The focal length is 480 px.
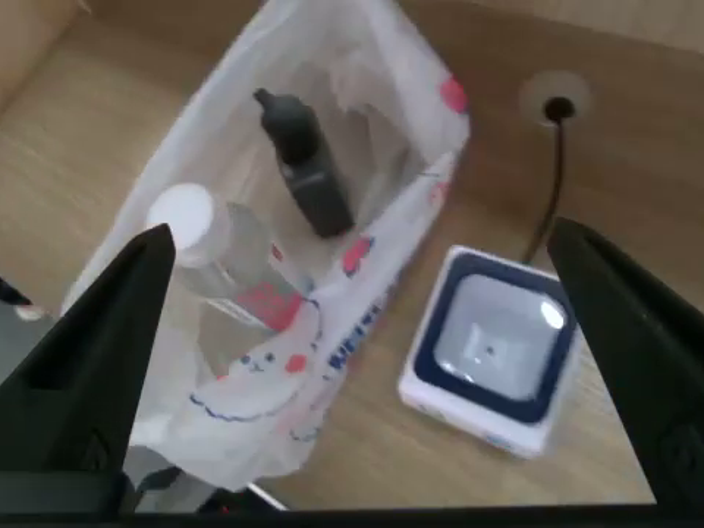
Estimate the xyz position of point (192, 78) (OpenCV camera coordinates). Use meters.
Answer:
(-0.173, -0.202, 0.510)

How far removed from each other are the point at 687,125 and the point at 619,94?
2.15 inches

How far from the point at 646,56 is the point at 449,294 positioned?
0.913 feet

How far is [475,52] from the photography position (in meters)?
0.451

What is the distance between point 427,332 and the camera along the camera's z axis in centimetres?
30.9

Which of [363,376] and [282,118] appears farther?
[363,376]

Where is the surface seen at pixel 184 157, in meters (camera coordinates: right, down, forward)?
(-0.116, -0.073, 0.322)

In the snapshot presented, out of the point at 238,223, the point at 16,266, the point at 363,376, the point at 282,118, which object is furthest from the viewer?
the point at 16,266

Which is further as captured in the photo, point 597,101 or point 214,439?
point 597,101

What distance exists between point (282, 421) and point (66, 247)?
296 mm

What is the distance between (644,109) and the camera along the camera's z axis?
394mm

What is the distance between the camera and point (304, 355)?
0.302 meters

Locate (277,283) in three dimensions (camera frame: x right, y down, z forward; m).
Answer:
(-0.045, 0.012, 0.287)

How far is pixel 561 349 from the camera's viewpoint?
0.959 ft

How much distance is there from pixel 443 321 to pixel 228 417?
14.5 centimetres

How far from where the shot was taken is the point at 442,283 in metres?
0.317

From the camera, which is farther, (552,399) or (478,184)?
(478,184)

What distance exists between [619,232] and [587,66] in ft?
0.508

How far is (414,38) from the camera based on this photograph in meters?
0.320

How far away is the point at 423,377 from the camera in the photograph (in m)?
0.300

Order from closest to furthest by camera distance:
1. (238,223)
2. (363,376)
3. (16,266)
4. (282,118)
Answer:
1. (238,223)
2. (282,118)
3. (363,376)
4. (16,266)

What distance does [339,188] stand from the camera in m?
0.358

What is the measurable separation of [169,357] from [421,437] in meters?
0.193
